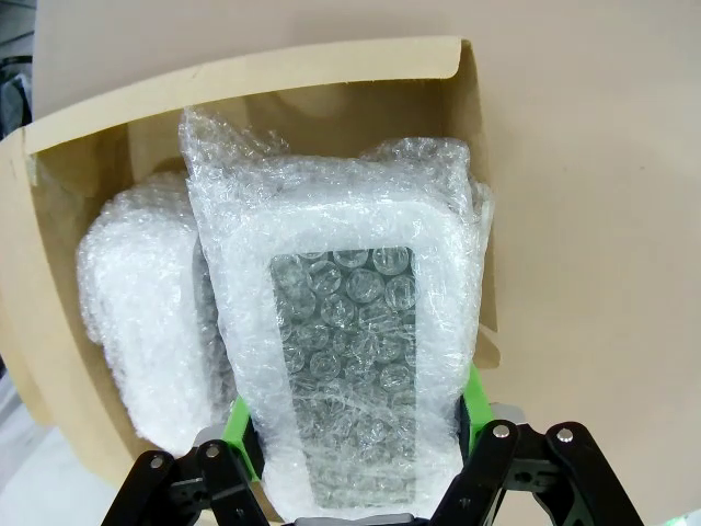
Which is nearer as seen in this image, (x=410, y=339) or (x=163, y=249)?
(x=410, y=339)

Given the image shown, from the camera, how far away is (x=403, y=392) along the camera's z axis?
0.380 feet

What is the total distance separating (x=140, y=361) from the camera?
160mm

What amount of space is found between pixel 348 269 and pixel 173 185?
115mm

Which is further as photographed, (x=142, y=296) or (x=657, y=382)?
(x=657, y=382)

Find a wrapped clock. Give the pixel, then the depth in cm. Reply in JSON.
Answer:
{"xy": [345, 363], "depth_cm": 11.2}

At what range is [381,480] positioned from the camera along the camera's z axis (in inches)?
5.01

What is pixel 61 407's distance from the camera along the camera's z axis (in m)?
0.195

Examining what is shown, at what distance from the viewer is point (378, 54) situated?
102 millimetres

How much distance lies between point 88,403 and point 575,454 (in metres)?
0.228

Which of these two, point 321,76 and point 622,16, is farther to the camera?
point 622,16

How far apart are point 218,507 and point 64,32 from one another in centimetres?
28.8

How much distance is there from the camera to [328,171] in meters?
0.106

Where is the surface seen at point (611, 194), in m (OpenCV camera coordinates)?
(0.153, -0.045, 0.201)

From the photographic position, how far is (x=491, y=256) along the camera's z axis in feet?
0.724

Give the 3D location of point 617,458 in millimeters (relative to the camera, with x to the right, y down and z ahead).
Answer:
(245, 176, 285)

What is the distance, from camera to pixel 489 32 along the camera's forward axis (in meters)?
0.175

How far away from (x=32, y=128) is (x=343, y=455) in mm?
179
